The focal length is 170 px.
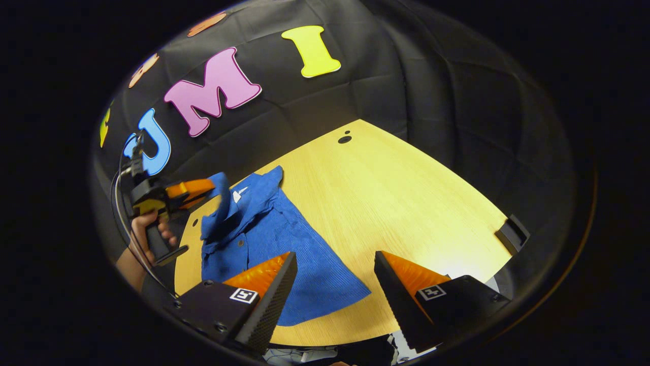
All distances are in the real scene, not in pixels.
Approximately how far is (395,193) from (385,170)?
0.09 metres

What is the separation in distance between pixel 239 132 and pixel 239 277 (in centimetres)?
63.5

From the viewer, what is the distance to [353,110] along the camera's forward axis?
0.66 meters

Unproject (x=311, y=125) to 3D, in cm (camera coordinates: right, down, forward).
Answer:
(-6.5, -30.2, 65.8)

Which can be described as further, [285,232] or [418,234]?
[285,232]

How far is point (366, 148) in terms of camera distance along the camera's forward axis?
1.639ft

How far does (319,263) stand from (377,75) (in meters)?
0.81

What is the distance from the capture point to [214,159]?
588mm

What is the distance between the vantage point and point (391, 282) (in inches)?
3.46

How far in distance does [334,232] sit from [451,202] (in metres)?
0.25

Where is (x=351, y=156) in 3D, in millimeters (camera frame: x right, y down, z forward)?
(79, -108, 496)

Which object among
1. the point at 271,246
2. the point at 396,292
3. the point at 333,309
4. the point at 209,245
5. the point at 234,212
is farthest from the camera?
the point at 234,212

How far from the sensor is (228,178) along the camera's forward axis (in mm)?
690

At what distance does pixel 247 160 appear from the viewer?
66.4 cm

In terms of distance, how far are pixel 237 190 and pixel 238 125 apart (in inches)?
11.96

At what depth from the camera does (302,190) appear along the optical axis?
0.46 meters

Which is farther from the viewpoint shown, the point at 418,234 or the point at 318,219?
the point at 318,219

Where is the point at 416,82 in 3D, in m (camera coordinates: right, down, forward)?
(0.404, -0.535, 0.494)

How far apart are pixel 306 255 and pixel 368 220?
14.4 centimetres

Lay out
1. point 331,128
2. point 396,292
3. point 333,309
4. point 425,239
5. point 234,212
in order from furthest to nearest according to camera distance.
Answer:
point 331,128 → point 234,212 → point 425,239 → point 333,309 → point 396,292

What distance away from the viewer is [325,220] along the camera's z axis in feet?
1.15

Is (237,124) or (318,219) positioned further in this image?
(237,124)

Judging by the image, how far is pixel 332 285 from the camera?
22.2 cm
